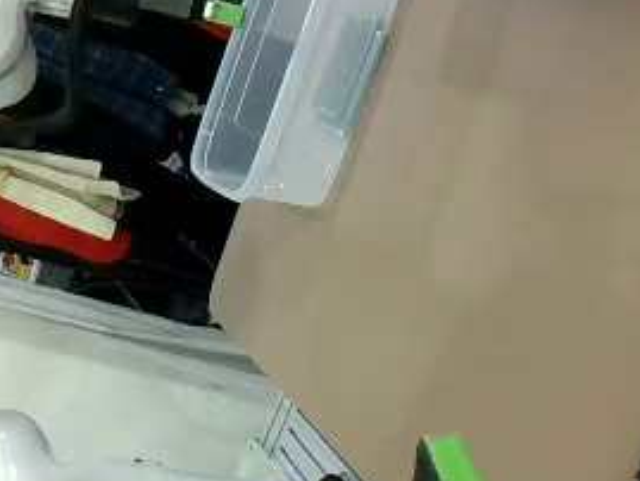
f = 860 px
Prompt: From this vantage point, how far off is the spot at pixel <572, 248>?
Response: ~591 mm

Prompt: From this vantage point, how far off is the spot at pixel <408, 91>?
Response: ~840 mm

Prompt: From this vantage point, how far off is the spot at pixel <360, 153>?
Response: ~892 mm

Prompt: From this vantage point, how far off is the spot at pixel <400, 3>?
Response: ~896 mm

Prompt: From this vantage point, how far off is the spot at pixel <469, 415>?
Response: ~638 mm

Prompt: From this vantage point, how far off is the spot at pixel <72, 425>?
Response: ~1817 mm

